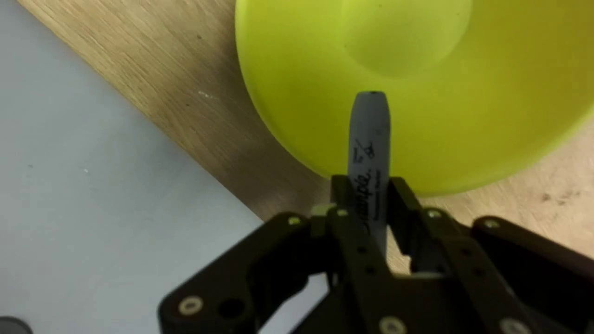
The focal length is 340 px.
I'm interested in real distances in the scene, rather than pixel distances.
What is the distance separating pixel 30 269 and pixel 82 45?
1.071ft

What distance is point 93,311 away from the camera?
1.479ft

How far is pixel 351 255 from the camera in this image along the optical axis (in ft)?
0.310

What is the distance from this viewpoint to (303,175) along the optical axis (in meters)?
0.282

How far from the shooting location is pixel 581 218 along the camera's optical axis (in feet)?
0.908

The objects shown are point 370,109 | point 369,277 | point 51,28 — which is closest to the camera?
point 369,277

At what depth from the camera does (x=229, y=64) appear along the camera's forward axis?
23.7 cm

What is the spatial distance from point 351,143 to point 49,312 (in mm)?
518

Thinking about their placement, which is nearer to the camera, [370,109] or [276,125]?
[370,109]

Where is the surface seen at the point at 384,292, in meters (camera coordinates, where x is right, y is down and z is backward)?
(0.020, 0.029, -0.079)

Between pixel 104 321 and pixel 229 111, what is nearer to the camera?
pixel 229 111

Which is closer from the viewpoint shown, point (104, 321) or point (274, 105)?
point (274, 105)

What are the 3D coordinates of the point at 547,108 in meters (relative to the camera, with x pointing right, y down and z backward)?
(0.122, -0.030, -0.168)

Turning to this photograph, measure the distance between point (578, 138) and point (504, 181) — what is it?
0.180ft

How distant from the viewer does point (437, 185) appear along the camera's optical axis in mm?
185

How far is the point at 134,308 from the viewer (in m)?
0.436

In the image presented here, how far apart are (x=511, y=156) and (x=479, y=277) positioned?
0.369ft

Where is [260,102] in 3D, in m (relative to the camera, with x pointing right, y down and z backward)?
(-0.020, -0.033, -0.172)

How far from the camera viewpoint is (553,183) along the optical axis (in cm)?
26.1

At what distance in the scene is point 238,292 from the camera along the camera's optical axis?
0.285 feet

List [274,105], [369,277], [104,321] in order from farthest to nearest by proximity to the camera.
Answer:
1. [104,321]
2. [274,105]
3. [369,277]

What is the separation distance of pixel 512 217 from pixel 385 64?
173 mm

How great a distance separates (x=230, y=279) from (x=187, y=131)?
0.203 meters
